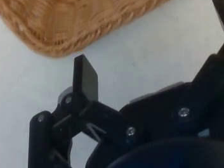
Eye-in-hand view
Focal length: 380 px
From the camera, how far is the wicker basket at 59,12, in millimeters?
390 millimeters
How far is it from point 105,33 over to the wicker basket at 59,12, in millimeters?
66 millimeters
between point 37,20 and point 101,83 which is further from camera
Point 101,83
What is the depth value of point 70,18, in millimeters?
385 millimeters
Looking at this photo, would you say point 105,33 is nearer to the camera than point 163,43? Return a boolean.
True
I want to know how far point 153,27 is from the camera. Measure in millimeters.
413 millimeters
For this image, is point 198,11 less than 200 millimeters away from the camera? Return a boolean.
False
Please give distance of point 70,18 from point 163,43. Measure in millimeters.
107 millimeters
